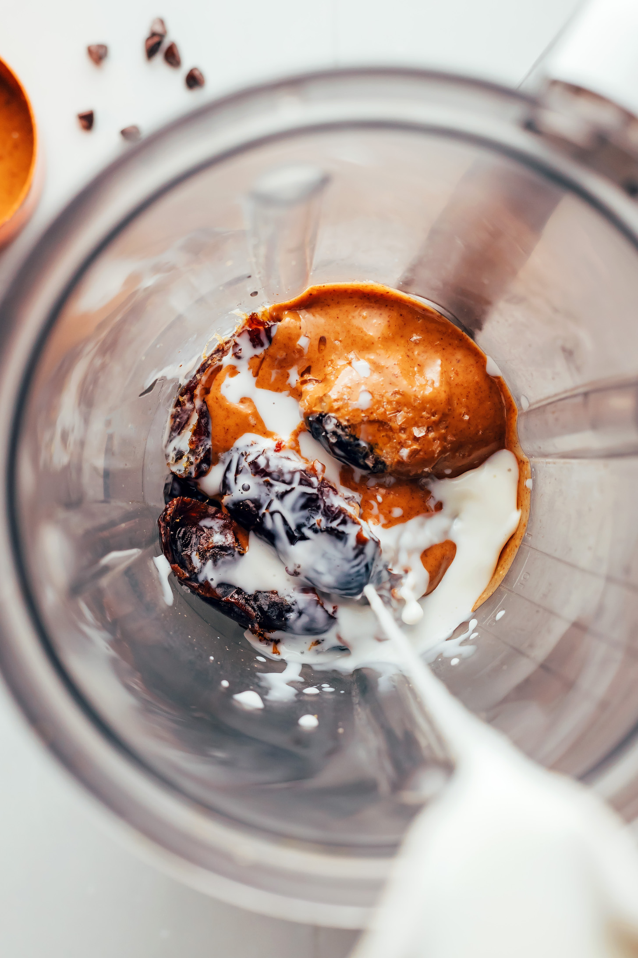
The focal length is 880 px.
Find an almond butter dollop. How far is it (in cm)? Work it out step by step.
Location: (388, 377)
Opposite edges: (271, 308), (504, 444)
Size in pixels = √((504 - 271)² + (444 - 308)²) = 270 px
Real size ≈ 6.0 cm
Depth = focal length · real size / size in pixels = 880 · 6.0 / 270 = 19.6 cm
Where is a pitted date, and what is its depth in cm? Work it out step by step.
Location: (217, 552)
Opposite edges: (162, 513), (317, 634)
Size in pixels = √((317 - 162)² + (634 - 513)²) = 197 px
Real size ≈ 4.2 cm
Depth = focal length · real size / size in pixels = 880 · 4.2 / 197 = 18.8 cm
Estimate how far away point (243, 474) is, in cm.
19.1
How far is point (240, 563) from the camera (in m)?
0.189
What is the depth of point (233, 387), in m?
0.196
